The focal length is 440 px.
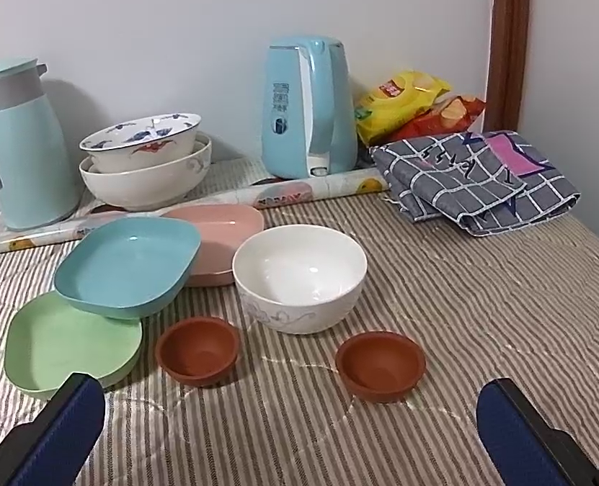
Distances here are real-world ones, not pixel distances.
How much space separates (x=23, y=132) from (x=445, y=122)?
1.984 feet

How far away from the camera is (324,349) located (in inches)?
15.17

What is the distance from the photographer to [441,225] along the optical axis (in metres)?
0.553

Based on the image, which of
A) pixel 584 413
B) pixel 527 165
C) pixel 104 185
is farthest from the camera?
pixel 527 165

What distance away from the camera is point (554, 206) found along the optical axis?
54.5 centimetres

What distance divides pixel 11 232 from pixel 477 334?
620 mm

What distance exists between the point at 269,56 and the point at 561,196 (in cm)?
46.1

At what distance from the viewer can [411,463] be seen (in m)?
0.289

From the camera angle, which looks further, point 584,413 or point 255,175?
point 255,175

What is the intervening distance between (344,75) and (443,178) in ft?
0.646

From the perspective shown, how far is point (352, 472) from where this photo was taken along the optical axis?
0.936 ft

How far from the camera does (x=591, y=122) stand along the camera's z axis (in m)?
0.604

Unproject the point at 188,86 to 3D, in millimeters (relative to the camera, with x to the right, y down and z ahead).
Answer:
(-175, -249, 659)

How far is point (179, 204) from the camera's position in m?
0.567

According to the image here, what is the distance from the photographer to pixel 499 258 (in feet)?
1.604

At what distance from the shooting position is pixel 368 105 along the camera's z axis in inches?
27.12

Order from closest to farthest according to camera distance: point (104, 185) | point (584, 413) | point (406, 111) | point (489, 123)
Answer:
point (584, 413) → point (104, 185) → point (406, 111) → point (489, 123)

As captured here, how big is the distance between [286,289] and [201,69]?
41.4 centimetres

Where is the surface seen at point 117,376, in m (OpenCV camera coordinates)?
(-0.151, 0.111, 0.337)

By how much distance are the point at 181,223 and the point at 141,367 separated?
0.155m

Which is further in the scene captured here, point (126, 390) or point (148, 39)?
point (148, 39)

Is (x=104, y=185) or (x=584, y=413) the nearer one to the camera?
(x=584, y=413)

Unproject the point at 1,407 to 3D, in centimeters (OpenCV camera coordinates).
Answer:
(-27.2, 14.9, 31.9)
